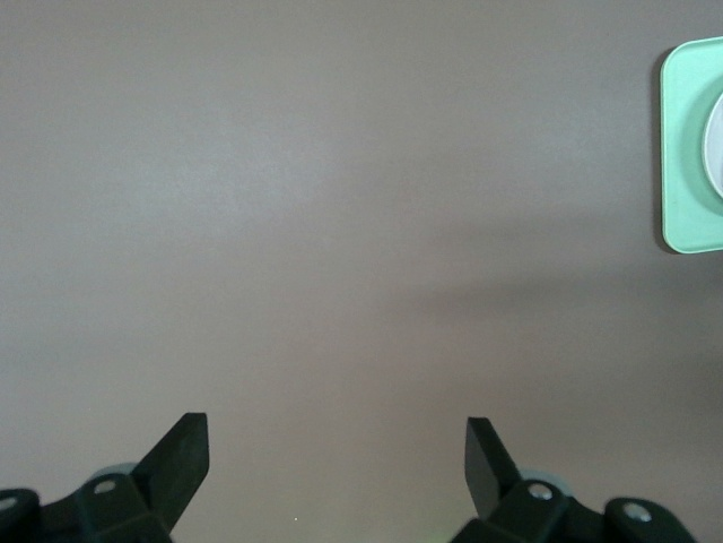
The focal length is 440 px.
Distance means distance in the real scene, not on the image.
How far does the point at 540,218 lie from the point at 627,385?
0.888ft

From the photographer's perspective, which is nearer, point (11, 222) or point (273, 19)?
point (273, 19)

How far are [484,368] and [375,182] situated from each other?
29.5 centimetres

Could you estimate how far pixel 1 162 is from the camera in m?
0.567

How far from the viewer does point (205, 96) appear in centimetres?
55.4

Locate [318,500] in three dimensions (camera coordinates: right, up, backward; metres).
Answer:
(-0.069, -0.331, -0.643)

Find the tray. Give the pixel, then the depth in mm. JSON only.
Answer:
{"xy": [682, 157], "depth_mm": 562}

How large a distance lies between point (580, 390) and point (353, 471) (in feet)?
1.130

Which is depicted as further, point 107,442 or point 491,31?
point 107,442

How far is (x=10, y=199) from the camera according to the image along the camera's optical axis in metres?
0.576

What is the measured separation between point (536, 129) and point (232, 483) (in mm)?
650

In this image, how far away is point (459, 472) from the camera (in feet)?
2.082

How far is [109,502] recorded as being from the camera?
102 mm

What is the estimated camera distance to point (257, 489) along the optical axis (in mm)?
641

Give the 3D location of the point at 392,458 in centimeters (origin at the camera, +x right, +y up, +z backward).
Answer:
(4.0, -26.4, -63.2)

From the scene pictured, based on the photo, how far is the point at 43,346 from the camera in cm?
60.9

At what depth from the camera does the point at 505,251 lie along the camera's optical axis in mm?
585
